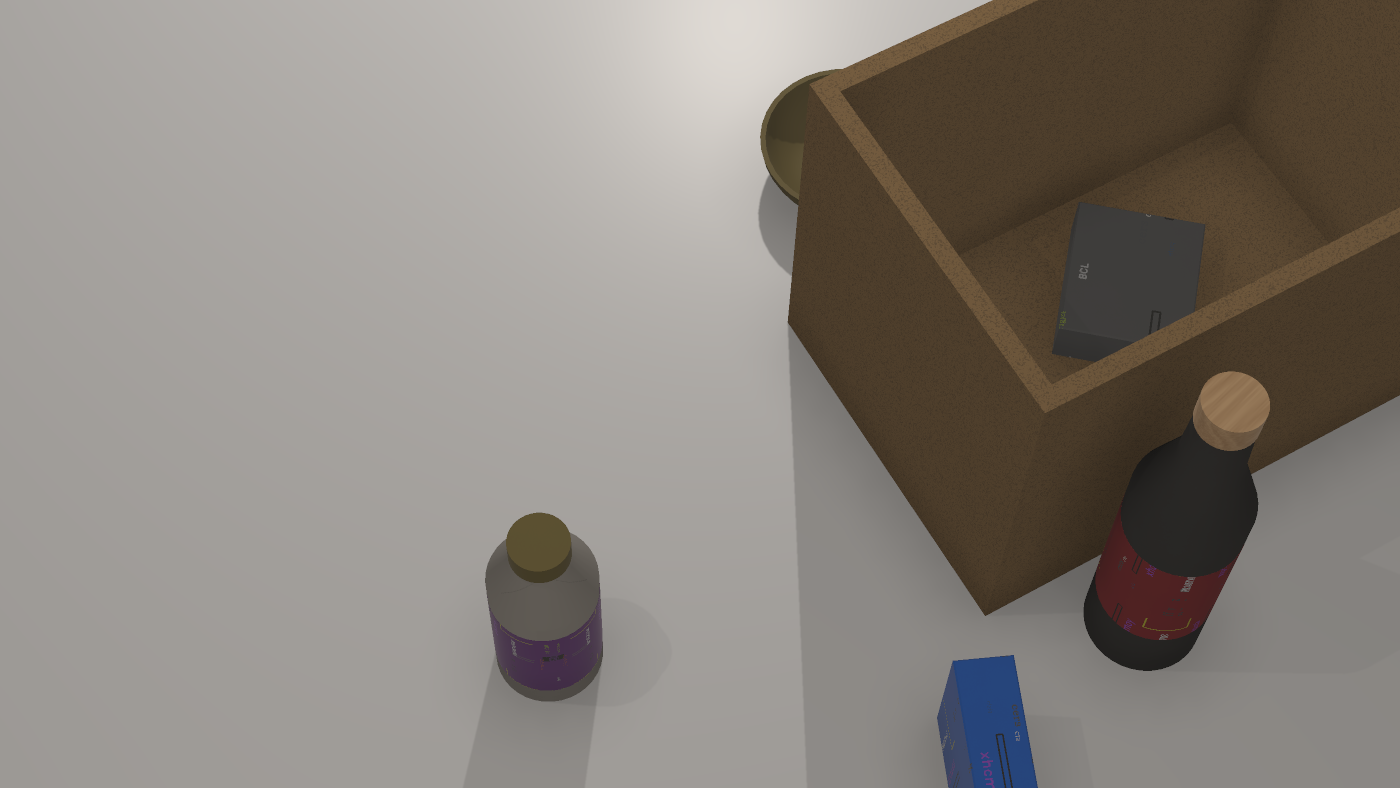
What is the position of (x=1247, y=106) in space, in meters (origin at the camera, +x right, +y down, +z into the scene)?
(0.309, -0.162, 1.369)

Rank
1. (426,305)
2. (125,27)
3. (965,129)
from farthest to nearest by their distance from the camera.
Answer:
1. (125,27)
2. (426,305)
3. (965,129)

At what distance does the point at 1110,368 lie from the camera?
1064 millimetres

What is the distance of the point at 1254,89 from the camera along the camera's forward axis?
1354 millimetres

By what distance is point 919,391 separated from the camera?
46.66 inches

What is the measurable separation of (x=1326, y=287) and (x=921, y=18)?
395 millimetres

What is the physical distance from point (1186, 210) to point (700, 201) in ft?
0.896

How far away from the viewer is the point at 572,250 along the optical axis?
1348 millimetres

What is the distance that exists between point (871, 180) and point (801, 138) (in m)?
0.266

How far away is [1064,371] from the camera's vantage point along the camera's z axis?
4.305 feet

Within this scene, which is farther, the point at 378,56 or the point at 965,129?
the point at 378,56

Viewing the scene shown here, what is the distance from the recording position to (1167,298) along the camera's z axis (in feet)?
4.269

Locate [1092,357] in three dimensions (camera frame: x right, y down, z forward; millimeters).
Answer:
(212, -20, 1311)

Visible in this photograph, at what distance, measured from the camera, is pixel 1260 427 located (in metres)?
1.042

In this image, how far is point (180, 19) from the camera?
142.1 cm

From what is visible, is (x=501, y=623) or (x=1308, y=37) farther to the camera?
(x=1308, y=37)

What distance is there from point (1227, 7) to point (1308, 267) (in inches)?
9.15
